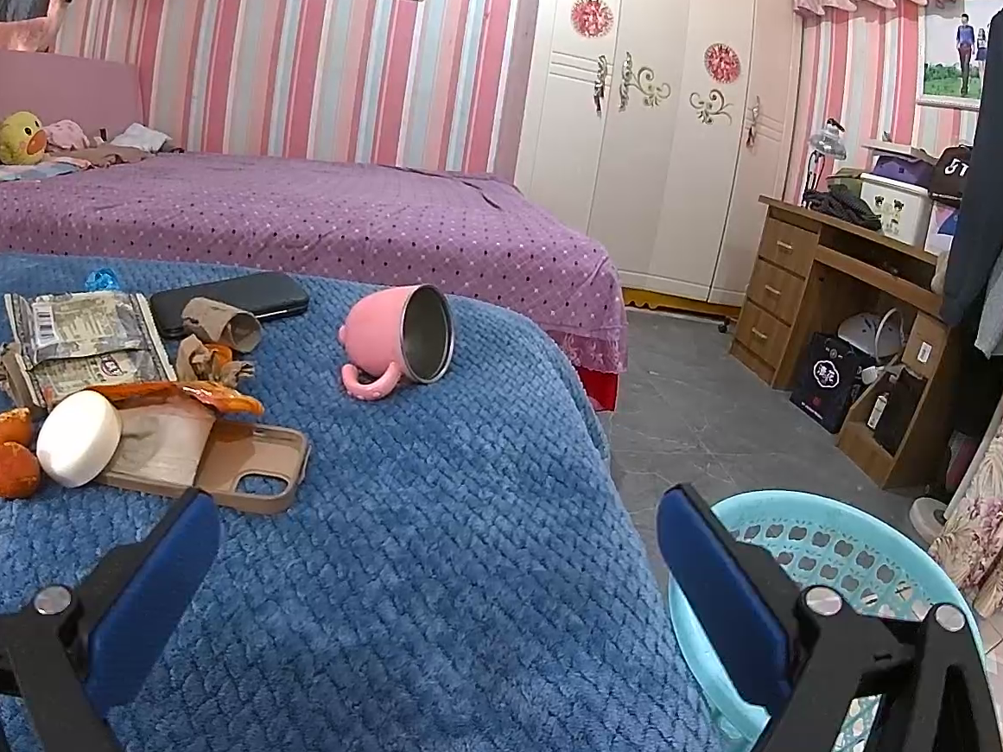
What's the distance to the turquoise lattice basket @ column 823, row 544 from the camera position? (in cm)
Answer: 30.9 cm
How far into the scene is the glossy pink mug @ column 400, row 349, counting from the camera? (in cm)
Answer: 39.0 cm
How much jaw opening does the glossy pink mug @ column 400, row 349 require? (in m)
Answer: 0.095 m
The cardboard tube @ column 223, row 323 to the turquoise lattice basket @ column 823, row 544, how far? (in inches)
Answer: 20.1 in
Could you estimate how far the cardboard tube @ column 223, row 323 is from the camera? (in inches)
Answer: 15.8 in
